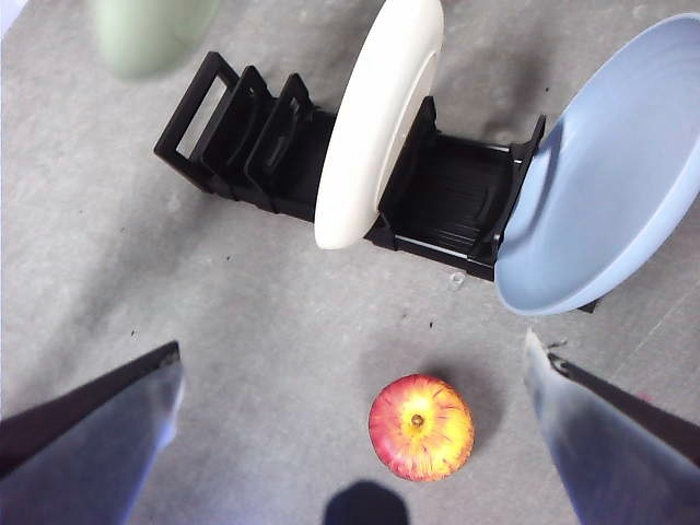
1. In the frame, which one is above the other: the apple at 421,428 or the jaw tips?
the jaw tips
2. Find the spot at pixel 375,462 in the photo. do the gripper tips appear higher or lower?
higher
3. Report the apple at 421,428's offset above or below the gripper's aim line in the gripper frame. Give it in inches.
down by 5.9 in
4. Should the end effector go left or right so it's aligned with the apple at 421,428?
right
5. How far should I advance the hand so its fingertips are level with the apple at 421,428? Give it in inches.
about 5.9 in
